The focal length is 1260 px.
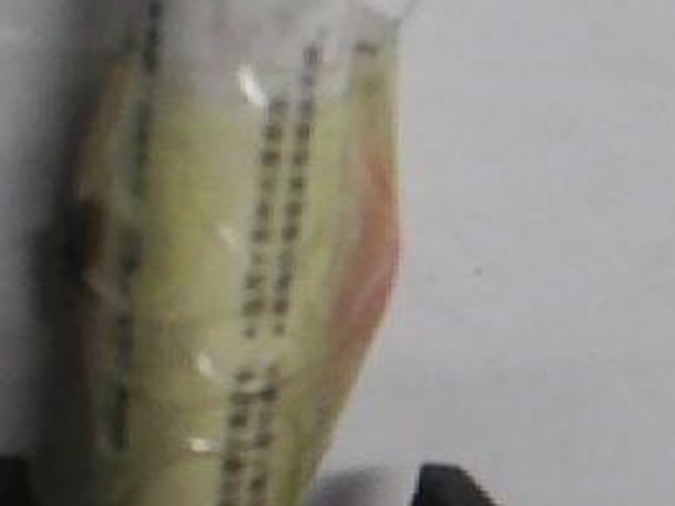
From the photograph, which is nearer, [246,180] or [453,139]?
[246,180]

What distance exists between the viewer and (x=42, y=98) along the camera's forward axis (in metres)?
0.105

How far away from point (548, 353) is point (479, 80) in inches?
1.24

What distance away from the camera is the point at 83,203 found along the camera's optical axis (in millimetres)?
94

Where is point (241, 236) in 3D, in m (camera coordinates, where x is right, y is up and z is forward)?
(-0.007, 0.001, 0.088)

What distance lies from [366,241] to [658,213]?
0.037 m

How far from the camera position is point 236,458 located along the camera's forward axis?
0.095 m

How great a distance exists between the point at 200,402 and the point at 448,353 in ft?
0.139

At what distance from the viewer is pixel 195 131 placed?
0.085 meters

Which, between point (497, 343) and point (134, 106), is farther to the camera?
point (497, 343)

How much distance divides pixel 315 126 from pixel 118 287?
19 mm

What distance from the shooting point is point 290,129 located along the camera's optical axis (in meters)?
0.087

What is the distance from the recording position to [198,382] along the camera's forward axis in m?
0.092

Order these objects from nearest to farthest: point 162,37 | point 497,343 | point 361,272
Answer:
point 162,37
point 361,272
point 497,343

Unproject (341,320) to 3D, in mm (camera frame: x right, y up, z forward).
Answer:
(0, -6, 108)

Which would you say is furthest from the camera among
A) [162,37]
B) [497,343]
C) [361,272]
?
[497,343]

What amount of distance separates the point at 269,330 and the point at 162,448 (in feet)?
0.040

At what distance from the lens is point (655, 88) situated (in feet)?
0.408

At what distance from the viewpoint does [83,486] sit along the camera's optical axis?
12.2 cm

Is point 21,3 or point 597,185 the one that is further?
point 597,185

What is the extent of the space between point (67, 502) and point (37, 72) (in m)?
0.043

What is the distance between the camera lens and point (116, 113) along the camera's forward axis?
8.9 centimetres

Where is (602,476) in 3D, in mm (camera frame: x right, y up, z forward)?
(28, -24, 142)
